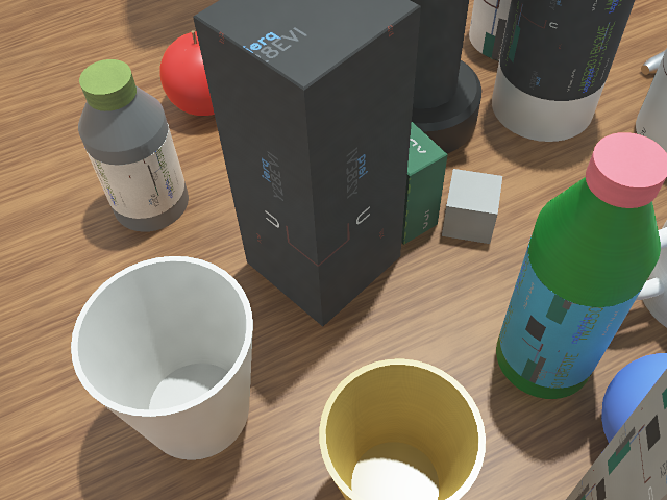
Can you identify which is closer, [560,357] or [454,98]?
[560,357]

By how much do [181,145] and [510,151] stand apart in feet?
0.795

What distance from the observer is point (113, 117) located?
1.408ft

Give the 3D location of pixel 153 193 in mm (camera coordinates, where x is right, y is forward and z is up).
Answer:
(-117, 475, 37)

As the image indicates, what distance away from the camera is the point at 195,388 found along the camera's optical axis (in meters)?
0.430

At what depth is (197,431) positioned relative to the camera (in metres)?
0.361

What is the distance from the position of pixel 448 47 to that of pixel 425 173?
0.093 metres

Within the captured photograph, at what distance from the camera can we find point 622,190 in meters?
0.294

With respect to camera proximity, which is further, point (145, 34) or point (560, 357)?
point (145, 34)

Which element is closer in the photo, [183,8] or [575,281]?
[575,281]

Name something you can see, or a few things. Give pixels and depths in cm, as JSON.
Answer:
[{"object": "box", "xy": [315, 136], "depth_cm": 32.3}, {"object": "bottle", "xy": [584, 269], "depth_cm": 32.5}, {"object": "block", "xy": [472, 206], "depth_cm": 46.7}]

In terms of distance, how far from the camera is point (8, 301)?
0.473 metres

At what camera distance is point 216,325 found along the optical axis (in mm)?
406

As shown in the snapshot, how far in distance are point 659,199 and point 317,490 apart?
0.304 m

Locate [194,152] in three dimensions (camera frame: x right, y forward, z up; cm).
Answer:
(-10.3, 54.4, 7.2)

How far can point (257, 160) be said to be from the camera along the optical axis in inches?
14.63

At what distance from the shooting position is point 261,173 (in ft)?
1.242

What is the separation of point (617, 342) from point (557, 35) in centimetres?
19.4
